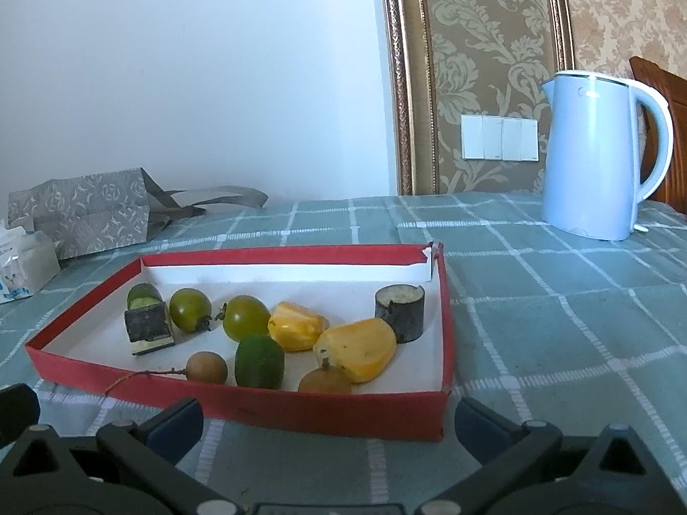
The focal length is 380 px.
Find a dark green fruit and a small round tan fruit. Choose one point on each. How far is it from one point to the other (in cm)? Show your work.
Dark green fruit: pixel (258, 358), depth ≈ 21.5 cm
Small round tan fruit: pixel (204, 367), depth ≈ 21.8 cm
Difference across the image ≈ 3.4 cm
Depth difference = 21.8 - 21.5 = 0.3 cm
Straight-line distance = √(difference across the image² + depth difference²) = √(3.4² + 0.3²) = 3.4 cm
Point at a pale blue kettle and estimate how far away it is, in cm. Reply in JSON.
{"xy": [592, 189], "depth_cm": 40.6}
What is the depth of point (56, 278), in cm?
46.4
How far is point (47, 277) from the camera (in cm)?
45.4
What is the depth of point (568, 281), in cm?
32.6
